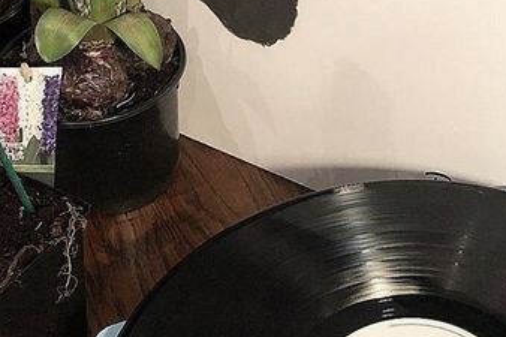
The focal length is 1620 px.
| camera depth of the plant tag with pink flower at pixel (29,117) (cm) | 91 |
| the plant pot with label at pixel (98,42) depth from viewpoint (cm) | 96 |
